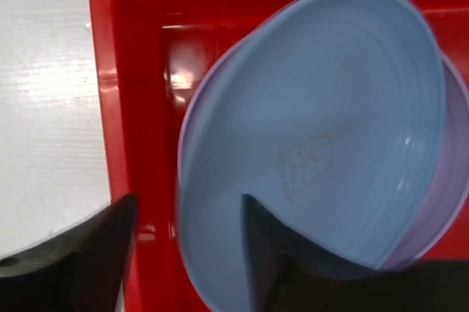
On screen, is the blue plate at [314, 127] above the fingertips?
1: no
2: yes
2

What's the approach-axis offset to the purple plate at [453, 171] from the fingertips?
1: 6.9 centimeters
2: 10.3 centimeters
1

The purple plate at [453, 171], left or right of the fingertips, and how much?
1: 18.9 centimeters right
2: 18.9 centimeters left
1

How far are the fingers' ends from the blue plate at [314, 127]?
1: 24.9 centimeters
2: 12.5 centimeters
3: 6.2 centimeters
2

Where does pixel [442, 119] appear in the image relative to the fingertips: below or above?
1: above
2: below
1

